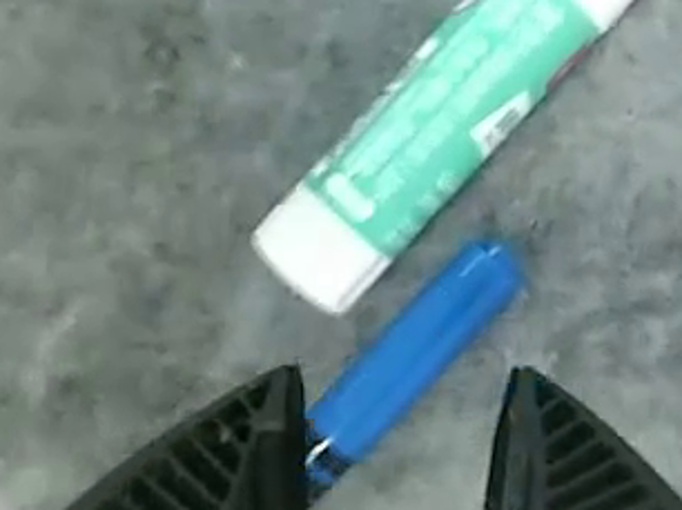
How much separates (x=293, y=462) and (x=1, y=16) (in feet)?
0.348

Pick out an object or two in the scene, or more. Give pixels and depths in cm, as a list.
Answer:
- glue stick (480, 85): 14.6 cm

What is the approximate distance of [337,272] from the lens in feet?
0.494

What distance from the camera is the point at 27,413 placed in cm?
17.9

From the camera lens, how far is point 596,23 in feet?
0.484

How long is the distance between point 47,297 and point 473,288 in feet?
0.249

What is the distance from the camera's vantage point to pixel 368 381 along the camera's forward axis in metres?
0.156

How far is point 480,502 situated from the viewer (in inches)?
6.43

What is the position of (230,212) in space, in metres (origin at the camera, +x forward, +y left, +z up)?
(0.172, 0.019, 0.007)

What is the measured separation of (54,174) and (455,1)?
3.00 inches

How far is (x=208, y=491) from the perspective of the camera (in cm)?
11.7

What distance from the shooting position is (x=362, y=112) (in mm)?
168

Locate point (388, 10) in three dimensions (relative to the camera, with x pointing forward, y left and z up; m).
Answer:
(0.169, -0.008, 0.041)

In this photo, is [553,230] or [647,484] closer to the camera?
[647,484]

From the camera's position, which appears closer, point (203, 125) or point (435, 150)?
point (435, 150)

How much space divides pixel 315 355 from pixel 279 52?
5.2cm

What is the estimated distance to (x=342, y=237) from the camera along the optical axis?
0.150 metres
